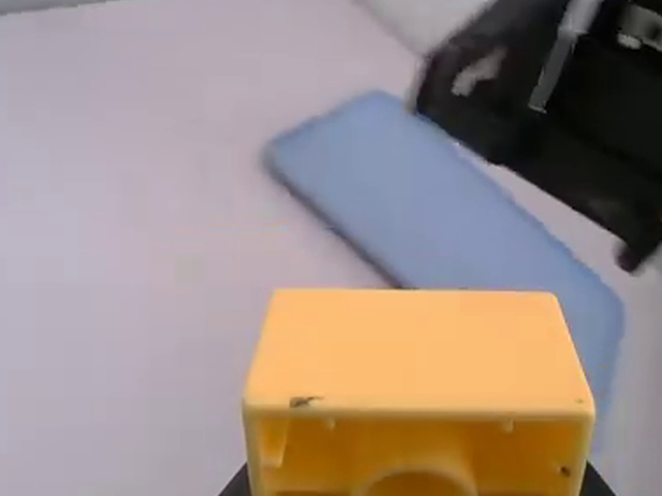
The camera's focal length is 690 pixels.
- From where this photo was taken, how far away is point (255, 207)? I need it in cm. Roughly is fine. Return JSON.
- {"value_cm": 54}
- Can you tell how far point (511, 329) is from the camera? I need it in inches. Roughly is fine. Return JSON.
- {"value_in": 3}
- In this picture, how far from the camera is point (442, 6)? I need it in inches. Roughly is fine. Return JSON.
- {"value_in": 35}
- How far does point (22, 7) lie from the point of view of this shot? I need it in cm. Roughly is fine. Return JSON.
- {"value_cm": 57}
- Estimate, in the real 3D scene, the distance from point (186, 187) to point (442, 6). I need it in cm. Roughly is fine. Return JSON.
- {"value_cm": 54}
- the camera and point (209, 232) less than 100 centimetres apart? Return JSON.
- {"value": true}
